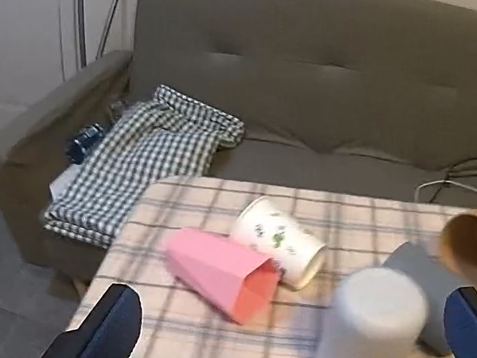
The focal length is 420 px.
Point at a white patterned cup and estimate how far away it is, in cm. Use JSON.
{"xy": [284, 241], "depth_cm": 38.8}
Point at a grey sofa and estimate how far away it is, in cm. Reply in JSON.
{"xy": [341, 65], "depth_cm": 103.9}
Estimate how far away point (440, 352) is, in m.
0.335
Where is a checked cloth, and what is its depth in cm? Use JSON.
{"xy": [146, 160], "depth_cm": 87.4}
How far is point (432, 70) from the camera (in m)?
1.015
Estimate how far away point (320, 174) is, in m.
1.013
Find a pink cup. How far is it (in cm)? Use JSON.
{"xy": [223, 272], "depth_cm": 34.3}
